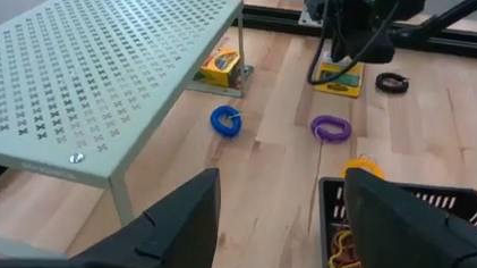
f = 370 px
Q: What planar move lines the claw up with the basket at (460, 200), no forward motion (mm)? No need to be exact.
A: 194 to the right, 143 down
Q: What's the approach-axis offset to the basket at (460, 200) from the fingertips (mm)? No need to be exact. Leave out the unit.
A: 212
